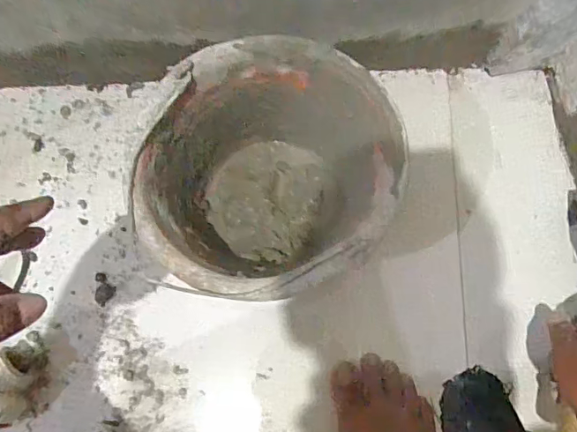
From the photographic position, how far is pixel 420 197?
0.610 meters

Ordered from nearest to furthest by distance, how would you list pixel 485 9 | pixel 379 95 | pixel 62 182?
1. pixel 379 95
2. pixel 485 9
3. pixel 62 182

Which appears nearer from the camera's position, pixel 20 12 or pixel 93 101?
pixel 20 12

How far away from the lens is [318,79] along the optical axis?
1.642 ft

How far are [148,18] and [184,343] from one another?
360 mm

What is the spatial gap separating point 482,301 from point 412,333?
9.1cm

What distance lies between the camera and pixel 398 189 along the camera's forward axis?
45.0 cm

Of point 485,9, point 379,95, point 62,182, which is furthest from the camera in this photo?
point 62,182

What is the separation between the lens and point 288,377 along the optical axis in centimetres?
56.7

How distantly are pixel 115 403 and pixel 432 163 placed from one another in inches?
18.37

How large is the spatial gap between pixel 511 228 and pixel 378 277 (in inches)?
6.71

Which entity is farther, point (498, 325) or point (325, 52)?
point (498, 325)

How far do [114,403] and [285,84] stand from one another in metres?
0.398

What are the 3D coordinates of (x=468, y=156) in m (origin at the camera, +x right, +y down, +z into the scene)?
(0.223, -0.074, 0.620)

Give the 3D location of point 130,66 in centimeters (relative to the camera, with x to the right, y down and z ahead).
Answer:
(-18.9, -17.8, 59.5)

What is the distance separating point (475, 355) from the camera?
571 mm

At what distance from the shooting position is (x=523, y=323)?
22.69 inches

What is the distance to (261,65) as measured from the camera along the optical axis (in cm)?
48.9

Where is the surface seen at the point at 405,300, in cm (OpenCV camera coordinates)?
(13.9, 10.0, 59.1)

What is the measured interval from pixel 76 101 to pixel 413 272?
1.537 ft

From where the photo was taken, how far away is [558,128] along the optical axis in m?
0.615

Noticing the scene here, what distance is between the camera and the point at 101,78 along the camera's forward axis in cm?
61.6

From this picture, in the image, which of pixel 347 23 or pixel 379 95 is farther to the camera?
pixel 347 23
